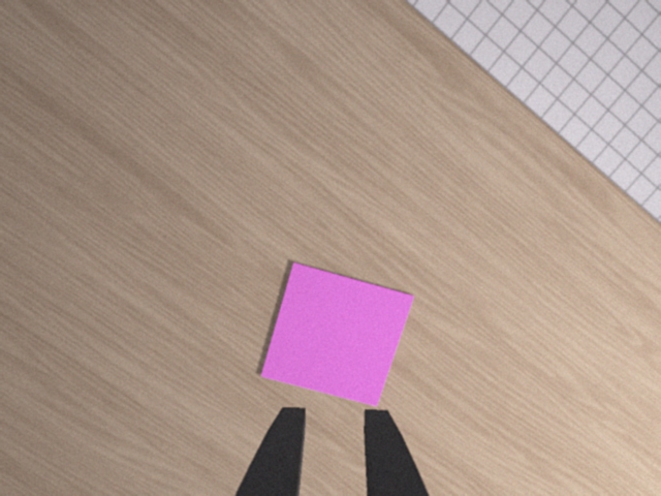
* **depth reading for the spot at pixel column 364, row 154:** 0.29 meters.
* **camera depth of the tile located at column 336, row 334:** 0.31 meters.
* **excess range of the spot at pixel column 543, row 40 relative to the spot at pixel column 224, row 248:** 0.58 meters.
* **real distance the tile located at column 336, row 334 to the spot at pixel column 364, row 154:** 0.10 meters.
* **real distance the spot at pixel column 344, row 160 to the spot at pixel column 224, row 248:** 0.08 meters.
